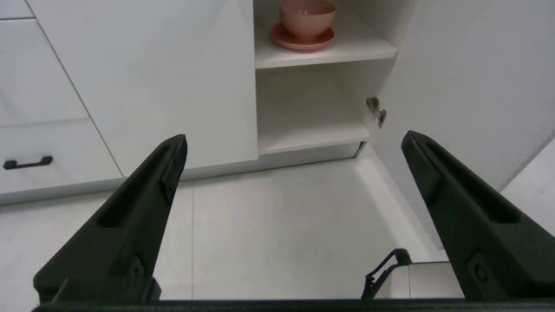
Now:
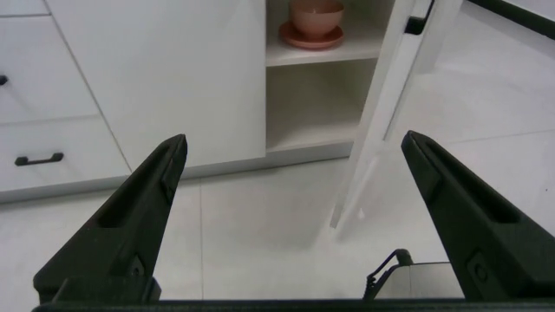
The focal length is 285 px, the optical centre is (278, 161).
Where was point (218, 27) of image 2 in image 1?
[205, 29]
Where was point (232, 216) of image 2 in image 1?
[225, 218]
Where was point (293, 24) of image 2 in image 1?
[284, 26]
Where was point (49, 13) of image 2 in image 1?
[33, 16]
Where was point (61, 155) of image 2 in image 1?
[50, 158]
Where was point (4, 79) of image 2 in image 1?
out of view
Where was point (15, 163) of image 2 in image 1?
[3, 166]
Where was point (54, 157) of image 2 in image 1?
[43, 160]
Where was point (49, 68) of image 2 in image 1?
[36, 71]
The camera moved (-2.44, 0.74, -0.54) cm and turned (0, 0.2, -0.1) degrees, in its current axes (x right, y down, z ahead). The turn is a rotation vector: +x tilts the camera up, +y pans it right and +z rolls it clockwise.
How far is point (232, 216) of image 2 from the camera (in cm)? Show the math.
Same point in image 1: (225, 218)
Lens distortion: small
Corrected for the turn = (225, 218) rotated by (0, -0.2, 0.1) degrees = (224, 218)
Shift in x = 224 - 232 = -8 px, too small to triangulate
Depth ≈ 83.5 cm
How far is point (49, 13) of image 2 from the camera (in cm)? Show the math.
Same point in image 1: (33, 16)
Lens distortion: too large to triangulate
Depth ≈ 49.5 cm
